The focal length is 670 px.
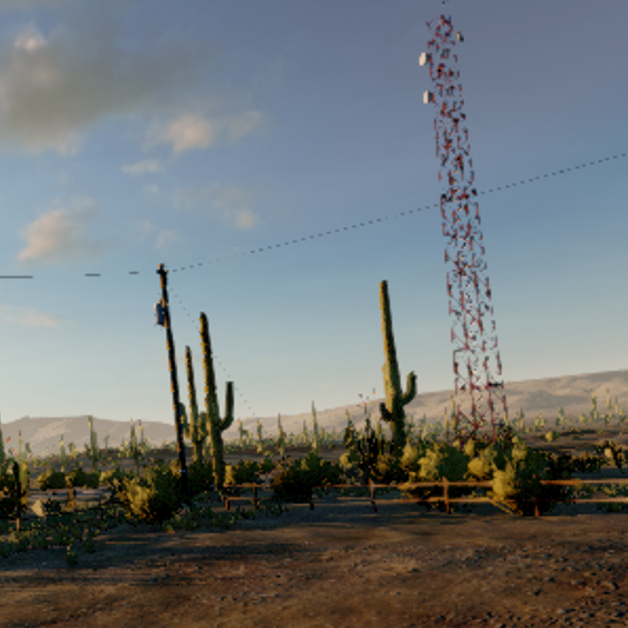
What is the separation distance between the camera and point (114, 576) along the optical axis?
11.5 metres

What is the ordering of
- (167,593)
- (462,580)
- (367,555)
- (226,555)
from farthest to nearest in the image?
1. (226,555)
2. (367,555)
3. (167,593)
4. (462,580)

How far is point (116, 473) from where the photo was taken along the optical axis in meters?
67.3

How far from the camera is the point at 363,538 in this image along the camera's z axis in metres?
14.5

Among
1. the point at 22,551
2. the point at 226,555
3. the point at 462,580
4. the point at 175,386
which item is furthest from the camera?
the point at 175,386

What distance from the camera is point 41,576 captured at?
11.9m

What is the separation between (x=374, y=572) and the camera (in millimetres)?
9673

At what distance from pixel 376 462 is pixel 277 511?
425 inches

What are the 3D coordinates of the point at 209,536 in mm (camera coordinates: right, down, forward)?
(-2664, 5794, 16196)

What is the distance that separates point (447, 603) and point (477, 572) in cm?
185

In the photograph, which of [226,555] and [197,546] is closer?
[226,555]

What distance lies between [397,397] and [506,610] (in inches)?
939

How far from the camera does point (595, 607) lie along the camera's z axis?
666 cm

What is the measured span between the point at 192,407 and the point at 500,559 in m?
35.7

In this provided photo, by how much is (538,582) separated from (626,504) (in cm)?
1005

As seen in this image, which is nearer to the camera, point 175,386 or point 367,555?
point 367,555

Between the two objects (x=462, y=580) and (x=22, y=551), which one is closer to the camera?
(x=462, y=580)

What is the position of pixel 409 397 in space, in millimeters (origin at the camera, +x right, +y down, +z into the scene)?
(4341, 4290, 31453)

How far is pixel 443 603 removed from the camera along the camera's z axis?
7.34 meters

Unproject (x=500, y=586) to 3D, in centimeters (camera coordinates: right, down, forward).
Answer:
(225, 339, 789)

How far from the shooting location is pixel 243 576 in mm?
10346

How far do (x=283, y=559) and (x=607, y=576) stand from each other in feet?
19.6

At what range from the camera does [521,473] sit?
16.9 m
